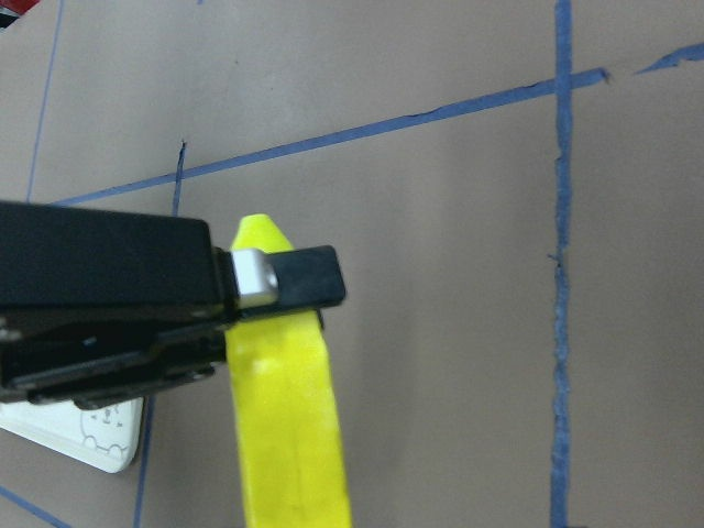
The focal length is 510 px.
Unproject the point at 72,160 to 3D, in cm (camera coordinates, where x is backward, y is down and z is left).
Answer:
(-71.7, -14.4, 39.7)

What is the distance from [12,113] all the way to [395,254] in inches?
33.85

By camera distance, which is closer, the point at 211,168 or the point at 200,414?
the point at 200,414

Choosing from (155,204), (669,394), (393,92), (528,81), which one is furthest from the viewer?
(155,204)

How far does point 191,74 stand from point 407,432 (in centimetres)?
45.1

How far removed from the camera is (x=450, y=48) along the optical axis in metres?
0.369

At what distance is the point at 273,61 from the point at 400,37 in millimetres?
145

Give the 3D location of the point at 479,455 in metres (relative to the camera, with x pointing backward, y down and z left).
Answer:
(-0.311, 0.118, -0.077)

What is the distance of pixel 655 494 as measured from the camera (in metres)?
0.255

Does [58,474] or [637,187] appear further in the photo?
[58,474]

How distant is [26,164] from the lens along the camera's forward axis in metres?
0.814

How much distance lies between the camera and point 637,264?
0.276 m

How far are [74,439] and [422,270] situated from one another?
48.7 cm

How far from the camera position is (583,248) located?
0.963 feet

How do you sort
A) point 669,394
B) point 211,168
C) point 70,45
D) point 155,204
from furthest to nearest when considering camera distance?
point 70,45 → point 155,204 → point 211,168 → point 669,394

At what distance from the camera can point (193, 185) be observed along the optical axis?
533mm

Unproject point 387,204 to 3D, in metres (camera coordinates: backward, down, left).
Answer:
(-0.381, -0.044, -0.026)

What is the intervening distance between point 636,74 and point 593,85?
0.075 feet

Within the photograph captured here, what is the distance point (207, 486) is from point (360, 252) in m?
0.254

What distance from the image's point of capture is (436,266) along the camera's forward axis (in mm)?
349

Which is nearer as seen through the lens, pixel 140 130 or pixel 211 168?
pixel 211 168

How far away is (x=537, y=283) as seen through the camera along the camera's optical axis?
1.005 ft

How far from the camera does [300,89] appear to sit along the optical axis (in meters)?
0.458
